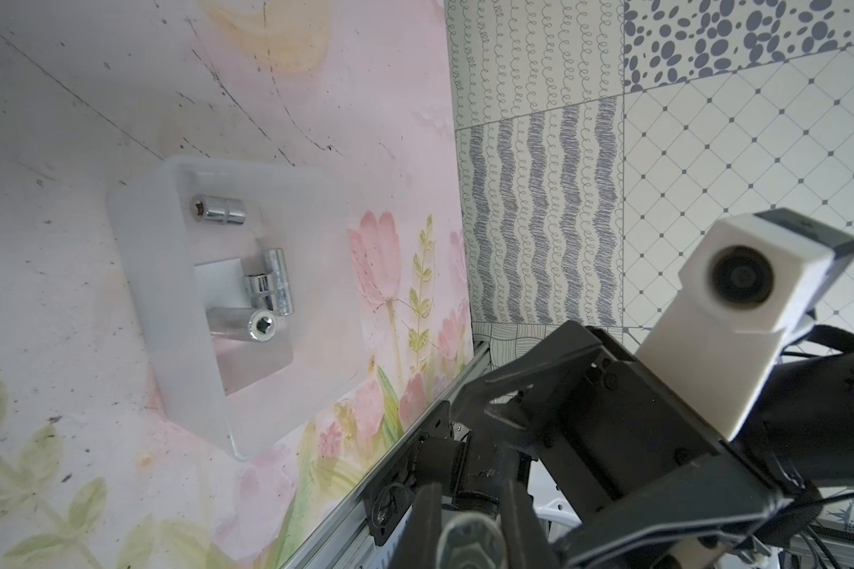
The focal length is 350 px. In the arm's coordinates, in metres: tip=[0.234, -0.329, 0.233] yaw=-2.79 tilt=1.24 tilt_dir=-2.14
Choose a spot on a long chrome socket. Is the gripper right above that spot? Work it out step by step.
Long chrome socket: at (471, 566)
Where the gripper would land: (77, 437)
Gap right in the image ~ -0.025 m (measured parallel to the ground, though from here the point appears right of the landing spot)
Gap up in the image ~ 0.001 m
Image right, in the arm's axes = (cos(yaw), sin(yaw)) = (cos(-2.79), sin(-2.79)) = (-0.939, -0.344)
Image up, in the arm's axes = (-sin(yaw), cos(yaw)) = (0.344, -0.939)
Move = gap right * image right + gap up * image up = -0.025 * (-0.939, -0.344) + 0.001 * (0.344, -0.939) = (0.024, 0.008) m
Goal = tip + move = (0.234, -0.329) + (0.024, 0.008) = (0.258, -0.321) m
Distance to move = sqrt(0.024**2 + 0.008**2) = 0.025 m
Lined up (within 0.02 m)? 0.025 >= 0.02, so no
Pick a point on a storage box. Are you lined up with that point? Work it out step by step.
Storage box: at (157, 305)
Where the gripper would land: (77, 437)
Gap right in the image ~ 0.011 m
Gap up in the image ~ 0.064 m
Image right, in the arm's axes = (cos(yaw), sin(yaw)) = (cos(-2.79), sin(-2.79)) = (-0.939, -0.344)
Image up, in the arm's axes = (-sin(yaw), cos(yaw)) = (0.344, -0.939)
Move = gap right * image right + gap up * image up = 0.011 * (-0.939, -0.344) + 0.064 * (0.344, -0.939) = (0.012, -0.064) m
Goal = tip + move = (0.234, -0.329) + (0.012, -0.064) = (0.246, -0.393) m
Distance to move = sqrt(0.012**2 + (-0.064)**2) = 0.065 m
Lined up (within 0.02 m)? 0.065 >= 0.02, so no
